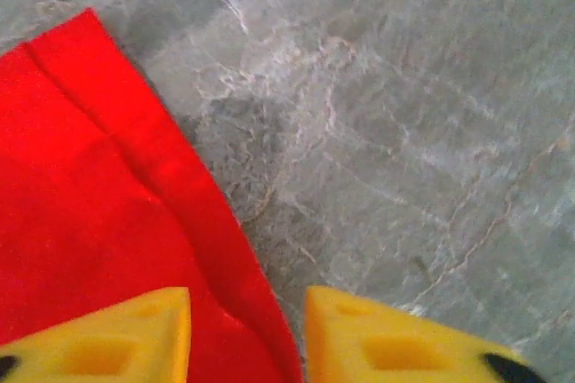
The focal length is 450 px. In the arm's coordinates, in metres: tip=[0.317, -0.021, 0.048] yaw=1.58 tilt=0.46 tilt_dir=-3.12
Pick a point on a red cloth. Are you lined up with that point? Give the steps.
Red cloth: at (44, 197)
Where the gripper would land: (248, 271)
Offset right in the picture ≈ -0.054 m
Offset up in the picture ≈ 0.020 m
Picture right, in the arm's axes = (cos(yaw), sin(yaw)) = (cos(1.58), sin(1.58)) = (-0.009, 1.000)
Picture up, in the arm's axes = (-sin(yaw), cos(yaw)) = (-1.000, -0.009)
Move = offset right × picture right + offset up × picture up = -0.054 × (-0.009, 1.000) + 0.020 × (-1.000, -0.009) = (-0.020, -0.054) m
Target = tip + move = (0.317, -0.021) + (-0.020, -0.054) = (0.297, -0.075) m
Distance to move = √((-0.020)² + (-0.054)²) = 0.058 m
Lined up (within 0.02 m)? 0.058 ≥ 0.02, so no
